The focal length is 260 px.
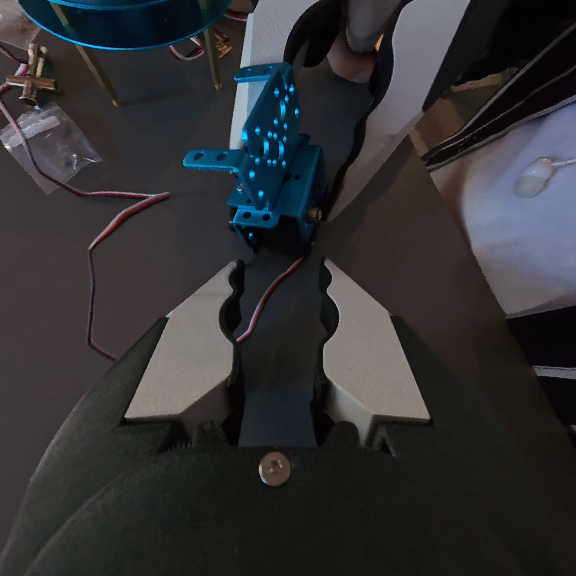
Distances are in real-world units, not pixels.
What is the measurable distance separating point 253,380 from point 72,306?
0.106 m

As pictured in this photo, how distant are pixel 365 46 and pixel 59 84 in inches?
8.06

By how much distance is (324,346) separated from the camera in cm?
8.2

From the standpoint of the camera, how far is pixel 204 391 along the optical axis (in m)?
0.068

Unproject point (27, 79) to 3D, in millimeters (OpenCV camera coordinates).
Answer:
(-169, -135, 167)

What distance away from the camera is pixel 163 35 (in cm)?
13.3

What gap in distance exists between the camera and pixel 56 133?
16.3 cm

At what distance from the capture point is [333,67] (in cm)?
17.5

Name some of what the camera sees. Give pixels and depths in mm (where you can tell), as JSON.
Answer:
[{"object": "brass cross wrench", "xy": [32, 83], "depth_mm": 167}, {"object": "black servo", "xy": [277, 234]}, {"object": "dark table", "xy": [54, 294], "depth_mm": 142}]

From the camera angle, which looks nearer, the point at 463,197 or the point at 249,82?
the point at 249,82

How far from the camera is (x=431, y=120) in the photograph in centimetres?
149.9

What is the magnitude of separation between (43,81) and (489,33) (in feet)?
0.828

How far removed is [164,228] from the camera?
0.518ft

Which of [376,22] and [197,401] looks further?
[376,22]

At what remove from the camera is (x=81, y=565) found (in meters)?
0.039

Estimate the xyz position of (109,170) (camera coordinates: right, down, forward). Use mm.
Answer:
(-114, -74, 164)

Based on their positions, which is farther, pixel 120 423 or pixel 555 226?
pixel 555 226

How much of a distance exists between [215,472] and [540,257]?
0.182 metres
